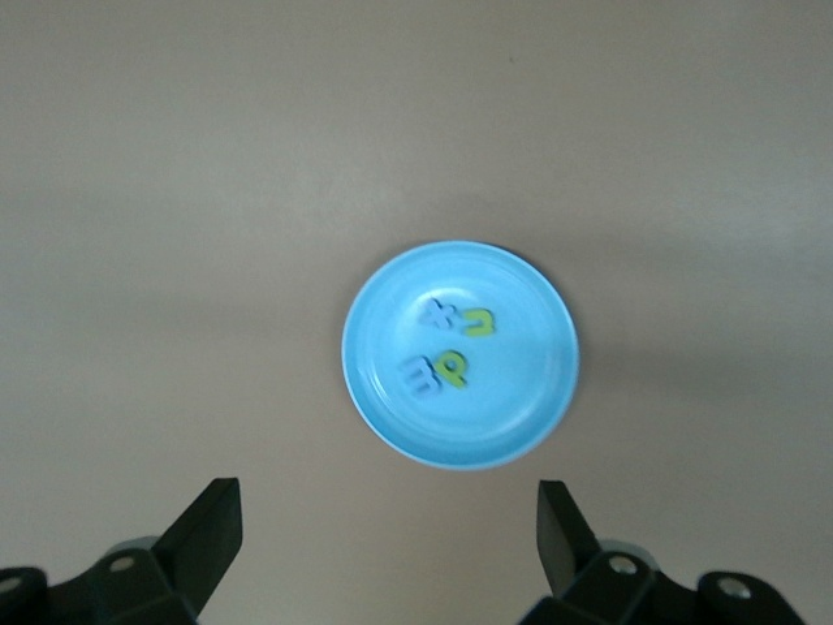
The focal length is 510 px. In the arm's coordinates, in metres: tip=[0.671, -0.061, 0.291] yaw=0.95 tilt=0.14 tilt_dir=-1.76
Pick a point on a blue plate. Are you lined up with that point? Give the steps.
Blue plate: at (461, 344)
Where the gripper would land: (449, 341)
Offset right in the picture ≈ 0.010 m
Offset up in the picture ≈ -0.002 m
Picture right, in the arm's axes = (cos(yaw), sin(yaw)) = (cos(0.95), sin(0.95)) = (0.582, 0.813)
Picture up, in the arm's axes = (-sin(yaw), cos(yaw)) = (-0.813, 0.582)
Move = offset right × picture right + offset up × picture up = 0.010 × (0.582, 0.813) + (-0.002) × (-0.813, 0.582) = (0.007, 0.007) m
Target = tip + move = (0.671, -0.061) + (0.007, 0.007) = (0.678, -0.054) m
Length of the move = √(0.007² + 0.007²) = 0.010 m
Lined up (within 0.02 m)? 0.010 < 0.02, so yes
